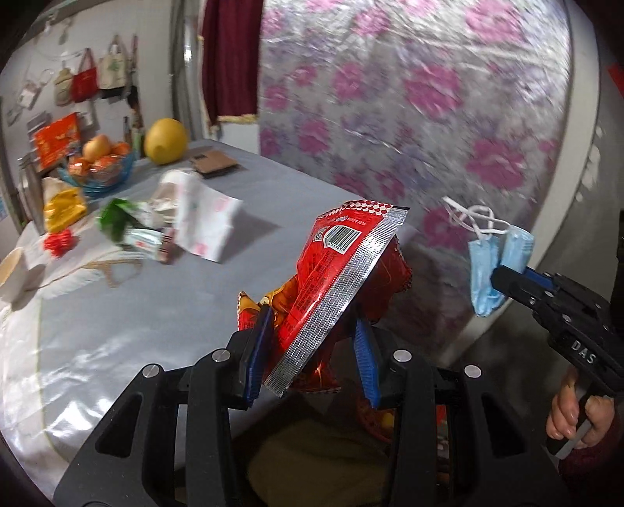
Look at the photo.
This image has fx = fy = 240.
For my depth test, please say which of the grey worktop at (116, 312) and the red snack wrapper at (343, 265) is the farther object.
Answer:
grey worktop
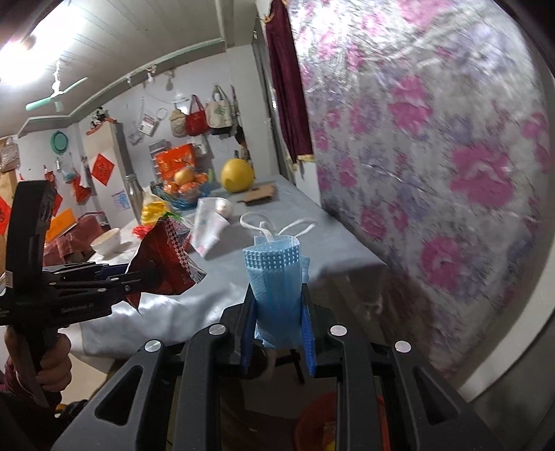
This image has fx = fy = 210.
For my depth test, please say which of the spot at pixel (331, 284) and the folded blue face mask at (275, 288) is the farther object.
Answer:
spot at pixel (331, 284)
